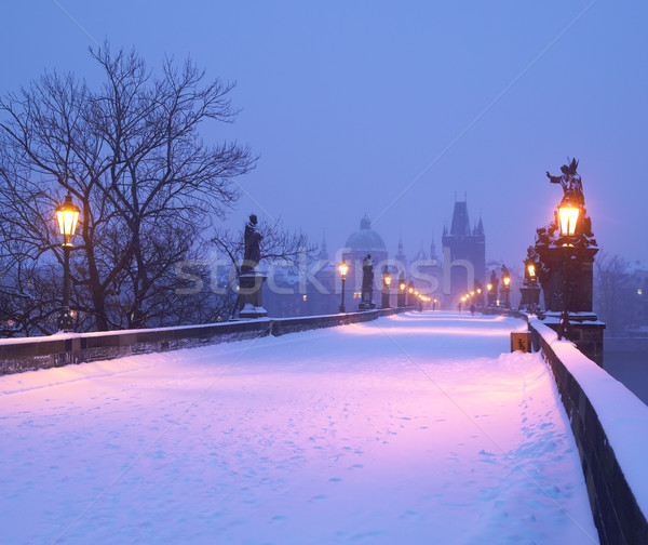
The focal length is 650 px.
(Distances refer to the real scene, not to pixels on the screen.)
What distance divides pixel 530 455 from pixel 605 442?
231cm

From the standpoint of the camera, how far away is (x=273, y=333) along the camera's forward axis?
2417 centimetres

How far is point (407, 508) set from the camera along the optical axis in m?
4.73

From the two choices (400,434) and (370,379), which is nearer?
(400,434)

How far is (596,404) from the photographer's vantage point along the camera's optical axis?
188 inches

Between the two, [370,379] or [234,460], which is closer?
[234,460]

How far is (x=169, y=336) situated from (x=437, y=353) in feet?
24.6

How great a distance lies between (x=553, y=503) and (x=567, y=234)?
32.9ft

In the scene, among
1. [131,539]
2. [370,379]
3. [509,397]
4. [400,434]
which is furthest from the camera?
[370,379]

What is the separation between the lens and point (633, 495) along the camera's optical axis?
279 centimetres

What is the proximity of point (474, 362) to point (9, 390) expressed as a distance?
10.1 m

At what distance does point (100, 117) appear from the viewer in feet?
71.6

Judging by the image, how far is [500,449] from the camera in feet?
21.4

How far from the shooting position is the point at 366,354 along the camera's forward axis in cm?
1791

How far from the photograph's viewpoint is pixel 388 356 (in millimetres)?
17234

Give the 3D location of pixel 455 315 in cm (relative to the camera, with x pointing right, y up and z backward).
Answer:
(1381, -449, -6844)

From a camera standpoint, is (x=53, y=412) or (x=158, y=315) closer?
(x=53, y=412)

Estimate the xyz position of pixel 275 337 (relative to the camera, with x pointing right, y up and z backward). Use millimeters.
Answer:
(-1735, -2359, -23484)

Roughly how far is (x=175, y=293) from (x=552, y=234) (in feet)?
47.0

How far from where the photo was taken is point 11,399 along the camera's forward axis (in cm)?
935

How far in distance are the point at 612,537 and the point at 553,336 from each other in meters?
10.4

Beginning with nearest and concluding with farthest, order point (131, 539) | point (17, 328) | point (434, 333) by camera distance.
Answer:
point (131, 539) < point (17, 328) < point (434, 333)

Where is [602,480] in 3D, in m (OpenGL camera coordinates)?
(1.75, -1.31, -4.09)
